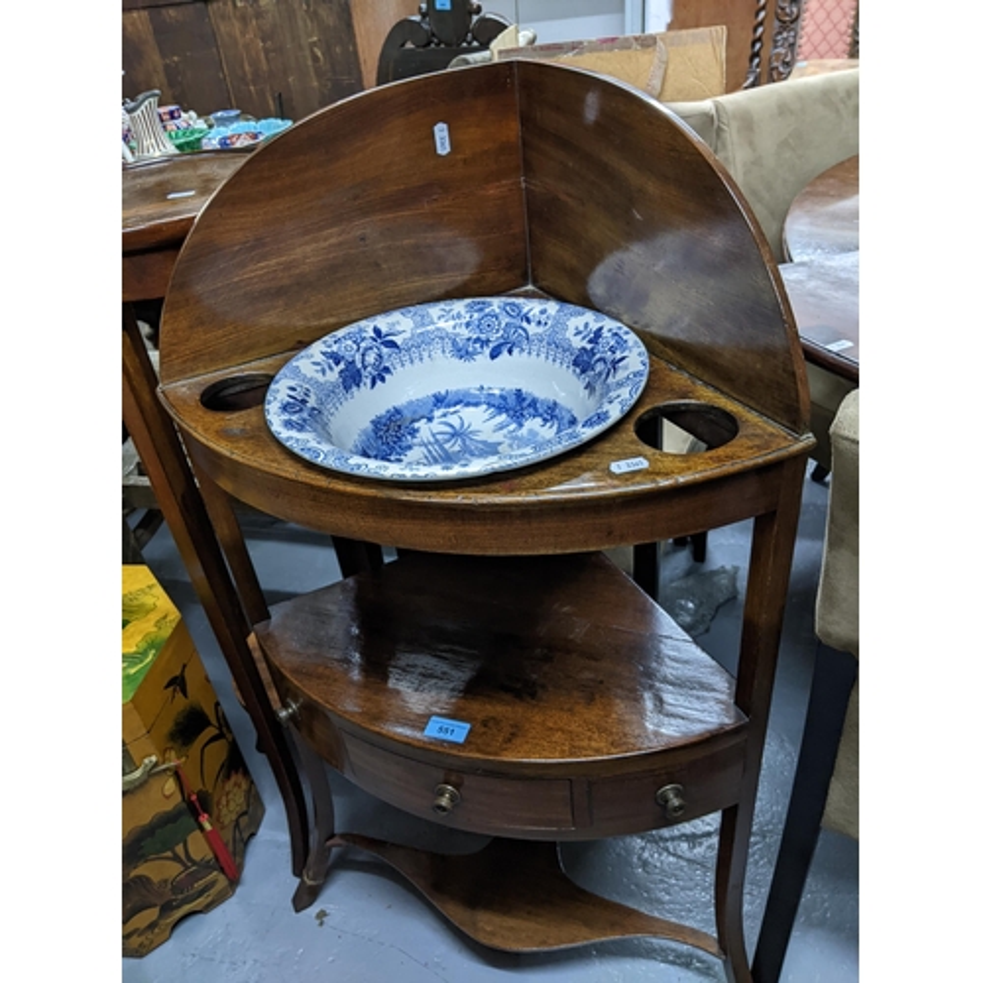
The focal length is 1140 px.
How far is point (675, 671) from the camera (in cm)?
109.0
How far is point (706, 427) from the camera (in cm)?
96.4
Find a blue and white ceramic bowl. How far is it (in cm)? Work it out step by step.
Position in the image: (459, 388)
Endpoints: (266, 415), (647, 364)
Span in pixels = √((647 - 266)² + (415 - 364)²) = 384 px
True span ≈ 35.8 cm
Depth = focal length × true span / span in pixels = 1140 × 35.8 / 384 = 106.3 cm
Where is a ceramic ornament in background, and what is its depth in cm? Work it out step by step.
Position in the image: (148, 126)
Endpoints: (140, 95), (156, 156)
Span in pixels = √((156 - 140)² + (156 - 95)²) = 63 px
True span ≈ 8.6 cm
Depth = focal length × true span / span in pixels = 1140 × 8.6 / 63 = 155.6 cm
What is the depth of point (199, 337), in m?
1.081
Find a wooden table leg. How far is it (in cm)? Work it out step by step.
Position in the image: (205, 565)
Endpoints: (126, 305), (303, 867)
Span in pixels = √((303 - 126)² + (867 - 305)²) = 589 px
True span ≈ 66.9 cm
Depth = focal length × true span / span in pixels = 1140 × 66.9 / 589 = 129.5 cm
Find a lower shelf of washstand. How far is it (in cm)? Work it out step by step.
Position in the image: (508, 694)
Endpoints: (256, 639), (744, 746)
Span in pixels = √((744 - 256)² + (746 - 639)²) = 500 px
True span ≈ 47.4 cm
Depth = focal length × true span / span in pixels = 1140 × 47.4 / 500 = 108.1 cm
